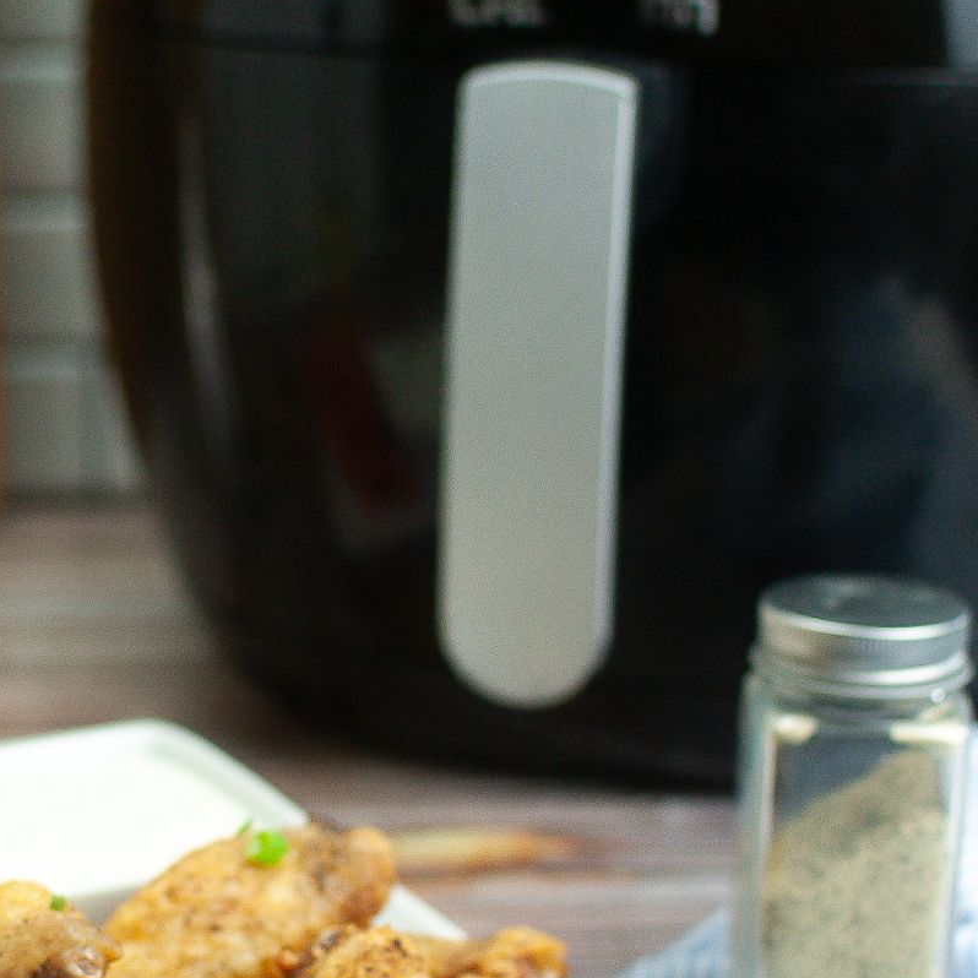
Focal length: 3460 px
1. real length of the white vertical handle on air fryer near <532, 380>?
Approx. 171 millimetres
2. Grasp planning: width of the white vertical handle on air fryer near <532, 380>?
Approx. 48 millimetres
